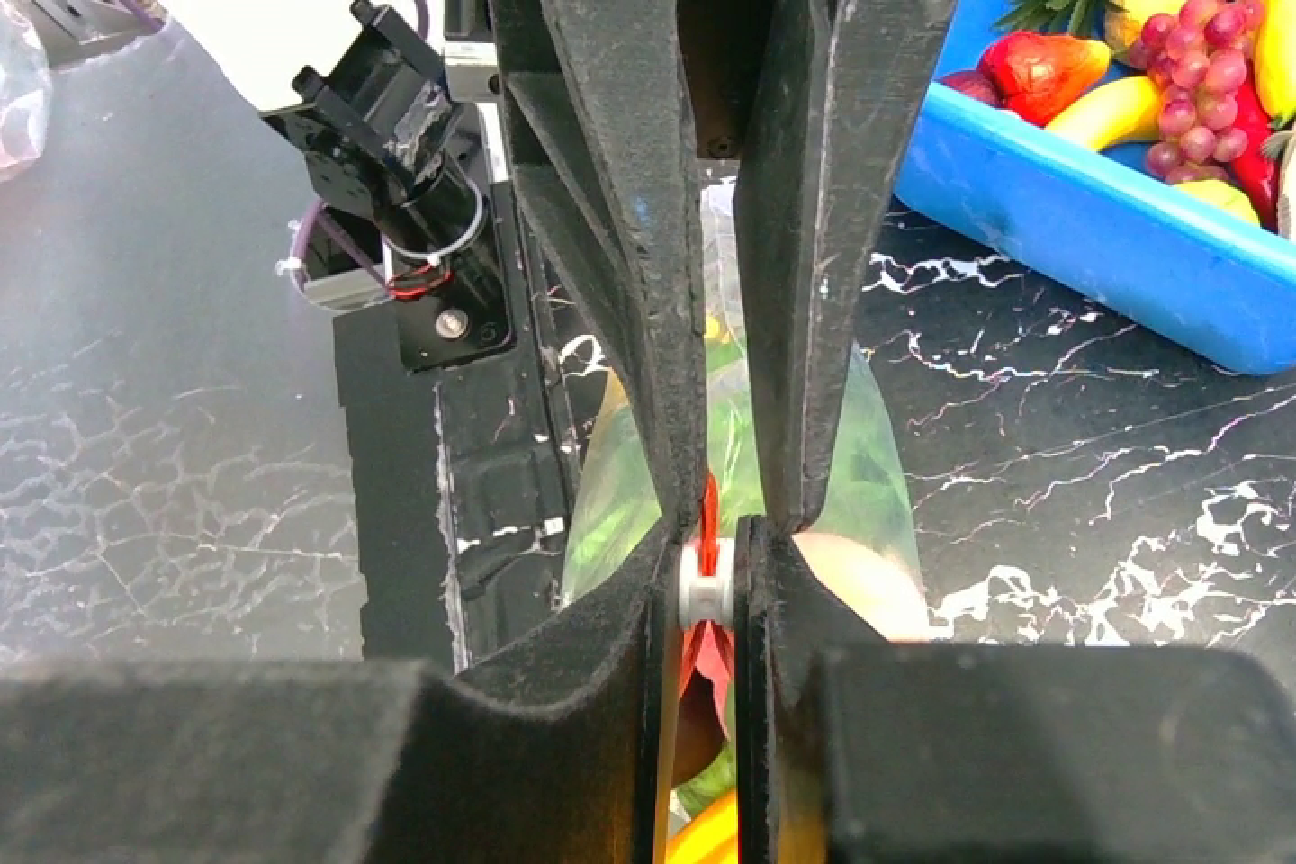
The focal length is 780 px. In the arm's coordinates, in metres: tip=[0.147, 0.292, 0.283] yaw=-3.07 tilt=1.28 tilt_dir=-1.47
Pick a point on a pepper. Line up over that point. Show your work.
Pepper: at (1257, 171)
Going straight down, the gripper lands at: (713, 529)
Error right in the image: about 0.268 m
Error up in the image: about 0.252 m
Image right, in the arm's axes = (cos(yaw), sin(yaw)) = (cos(-3.07), sin(-3.07)) = (-0.997, -0.072)
Image up, in the arm's axes = (-sin(yaw), cos(yaw)) = (0.072, -0.997)
Move = error right * image right + error up * image up = 0.268 * (-0.997, -0.072) + 0.252 * (0.072, -0.997) = (-0.249, -0.271) m
New position = tip + move = (0.147, 0.292) + (-0.249, -0.271) = (-0.102, 0.021) m
Distance to move = sqrt((-0.249)^2 + (-0.271)^2) = 0.368 m
Lined up already (within 0.02 m)? 0.368 >= 0.02, so no
